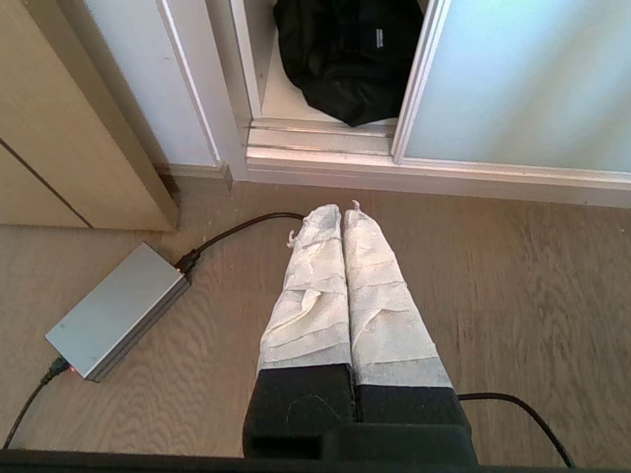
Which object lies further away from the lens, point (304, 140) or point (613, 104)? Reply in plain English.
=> Point (304, 140) is the more distant one.
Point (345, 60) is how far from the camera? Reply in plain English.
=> That's 0.762 m.
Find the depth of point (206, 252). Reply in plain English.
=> I'd say 0.778 m.
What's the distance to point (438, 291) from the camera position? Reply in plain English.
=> 0.755 m from the camera.
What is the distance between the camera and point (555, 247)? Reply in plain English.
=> It's 0.792 m away.
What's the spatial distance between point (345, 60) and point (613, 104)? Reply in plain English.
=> I'd say 0.413 m.
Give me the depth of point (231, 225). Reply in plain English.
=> 0.803 m.
